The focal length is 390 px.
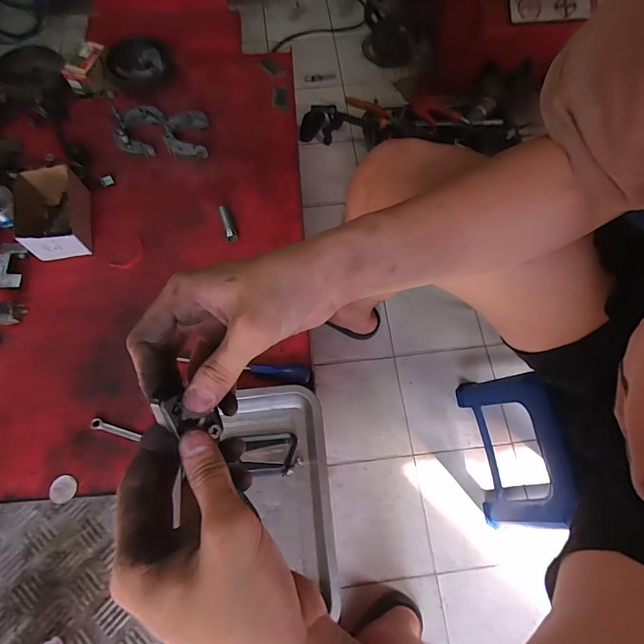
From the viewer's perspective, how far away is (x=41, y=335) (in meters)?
0.64

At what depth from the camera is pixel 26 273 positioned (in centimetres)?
66.0

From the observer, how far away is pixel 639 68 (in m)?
0.23

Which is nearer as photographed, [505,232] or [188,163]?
[505,232]

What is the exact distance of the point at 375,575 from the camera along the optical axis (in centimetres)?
68.0

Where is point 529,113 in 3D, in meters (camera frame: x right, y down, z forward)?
(0.551, -0.553, 1.037)

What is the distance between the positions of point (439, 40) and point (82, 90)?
1.05 m

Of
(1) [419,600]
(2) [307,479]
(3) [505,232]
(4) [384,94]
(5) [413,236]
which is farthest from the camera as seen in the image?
(4) [384,94]

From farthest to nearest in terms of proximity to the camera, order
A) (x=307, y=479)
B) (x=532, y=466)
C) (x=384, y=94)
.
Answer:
1. (x=384, y=94)
2. (x=532, y=466)
3. (x=307, y=479)

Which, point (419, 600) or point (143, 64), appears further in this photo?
point (143, 64)

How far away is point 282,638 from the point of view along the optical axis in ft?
0.50

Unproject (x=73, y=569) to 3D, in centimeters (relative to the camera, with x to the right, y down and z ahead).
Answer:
(-33.9, 33.7, 52.5)

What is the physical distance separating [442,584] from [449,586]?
1.3 cm

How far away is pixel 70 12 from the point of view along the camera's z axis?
1.09 metres

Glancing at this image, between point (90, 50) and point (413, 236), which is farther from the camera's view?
point (90, 50)

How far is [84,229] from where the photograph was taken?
66.7 centimetres

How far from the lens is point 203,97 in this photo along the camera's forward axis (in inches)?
32.34

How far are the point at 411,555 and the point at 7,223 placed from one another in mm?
904

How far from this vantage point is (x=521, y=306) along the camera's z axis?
0.41 metres

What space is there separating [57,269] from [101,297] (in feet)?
0.33

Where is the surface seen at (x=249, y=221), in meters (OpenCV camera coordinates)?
(-0.133, -0.183, 0.712)

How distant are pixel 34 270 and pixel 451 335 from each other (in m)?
0.81

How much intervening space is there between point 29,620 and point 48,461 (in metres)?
0.20
